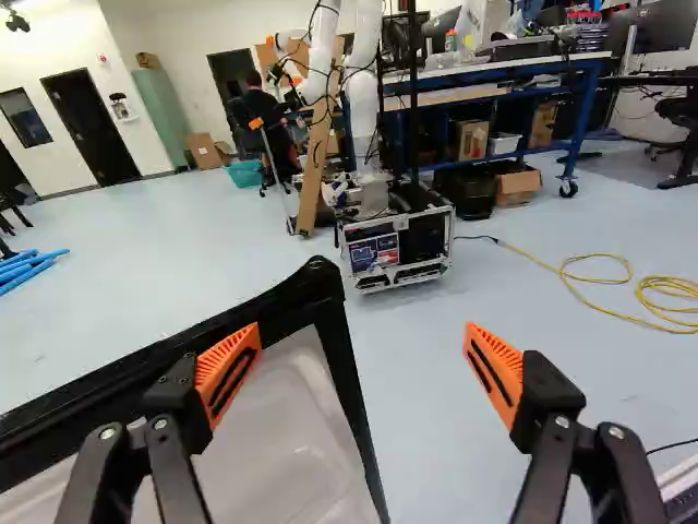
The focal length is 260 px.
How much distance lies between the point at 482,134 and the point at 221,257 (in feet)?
7.272

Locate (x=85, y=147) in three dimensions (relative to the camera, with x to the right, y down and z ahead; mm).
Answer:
(-5346, -2445, 4906)

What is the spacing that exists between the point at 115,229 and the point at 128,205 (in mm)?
1178

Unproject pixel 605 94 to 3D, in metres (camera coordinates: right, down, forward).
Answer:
(3.322, -2.413, 3.382)

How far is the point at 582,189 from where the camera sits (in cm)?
229.0

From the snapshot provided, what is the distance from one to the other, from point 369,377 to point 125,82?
6640 mm

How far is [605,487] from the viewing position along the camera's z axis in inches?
3.63

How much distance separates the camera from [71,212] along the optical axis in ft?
13.320

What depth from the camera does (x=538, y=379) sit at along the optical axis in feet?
0.386

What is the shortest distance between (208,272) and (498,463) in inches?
78.00

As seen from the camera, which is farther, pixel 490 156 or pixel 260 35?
pixel 260 35

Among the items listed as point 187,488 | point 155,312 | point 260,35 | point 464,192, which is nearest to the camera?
point 187,488

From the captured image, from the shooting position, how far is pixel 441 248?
4.479ft

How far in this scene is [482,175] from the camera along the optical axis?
2.065 m

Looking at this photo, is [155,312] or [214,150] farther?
[214,150]

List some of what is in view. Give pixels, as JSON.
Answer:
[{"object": "door", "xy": [289, 438]}, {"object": "yellow cable", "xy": [567, 274]}]

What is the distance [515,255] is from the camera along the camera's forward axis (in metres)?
1.607

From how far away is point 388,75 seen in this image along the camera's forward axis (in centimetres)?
159.6
